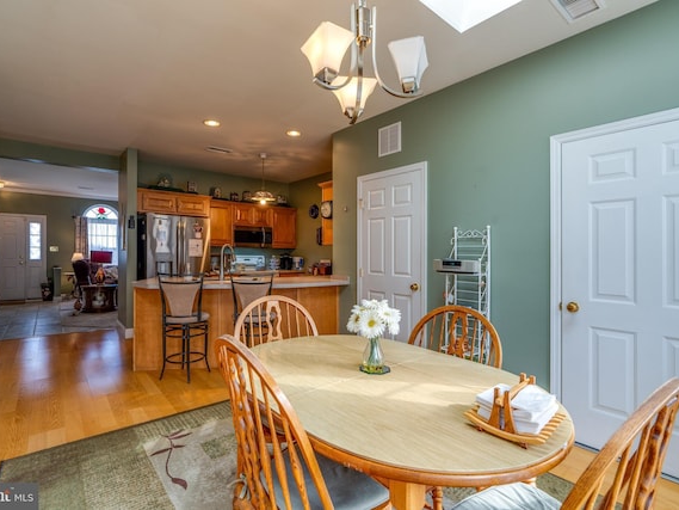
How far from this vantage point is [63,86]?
3.10 meters

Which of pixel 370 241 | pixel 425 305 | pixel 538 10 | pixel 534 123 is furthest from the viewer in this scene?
pixel 370 241

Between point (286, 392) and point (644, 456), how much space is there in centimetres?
100

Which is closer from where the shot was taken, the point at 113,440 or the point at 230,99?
the point at 113,440

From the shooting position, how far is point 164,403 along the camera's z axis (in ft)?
9.52

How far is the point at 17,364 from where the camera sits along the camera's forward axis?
378 centimetres

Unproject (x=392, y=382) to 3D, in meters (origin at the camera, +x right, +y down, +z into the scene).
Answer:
(0.21, 0.50, 1.39)

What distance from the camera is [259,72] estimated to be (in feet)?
9.34

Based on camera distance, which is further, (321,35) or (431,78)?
(431,78)

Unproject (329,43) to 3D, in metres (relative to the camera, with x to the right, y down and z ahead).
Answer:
(-0.04, -0.87, 1.45)

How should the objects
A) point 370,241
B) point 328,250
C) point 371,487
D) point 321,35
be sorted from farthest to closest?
1. point 328,250
2. point 370,241
3. point 321,35
4. point 371,487

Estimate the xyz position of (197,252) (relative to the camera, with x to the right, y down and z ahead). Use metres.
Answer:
(-2.30, -0.04, 5.72)

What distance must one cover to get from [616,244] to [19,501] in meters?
3.50

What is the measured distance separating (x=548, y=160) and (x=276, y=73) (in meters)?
2.16

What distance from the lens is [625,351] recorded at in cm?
215

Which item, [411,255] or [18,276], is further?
[18,276]

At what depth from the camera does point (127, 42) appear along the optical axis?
8.04 ft

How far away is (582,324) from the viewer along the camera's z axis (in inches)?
90.9

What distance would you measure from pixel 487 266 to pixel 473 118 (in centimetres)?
122

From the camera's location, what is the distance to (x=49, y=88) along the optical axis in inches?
124

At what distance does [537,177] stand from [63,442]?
11.9 feet

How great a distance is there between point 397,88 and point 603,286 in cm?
222

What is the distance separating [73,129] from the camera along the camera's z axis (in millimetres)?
4175
